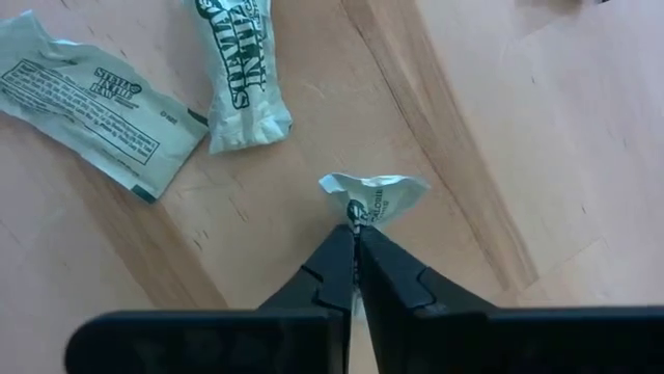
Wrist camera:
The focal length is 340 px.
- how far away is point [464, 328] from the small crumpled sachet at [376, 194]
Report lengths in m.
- approx. 0.071 m
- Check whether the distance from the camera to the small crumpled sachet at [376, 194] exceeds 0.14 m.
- no
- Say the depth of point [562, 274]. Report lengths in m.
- approx. 0.132 m
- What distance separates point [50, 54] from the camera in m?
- approx. 0.093 m
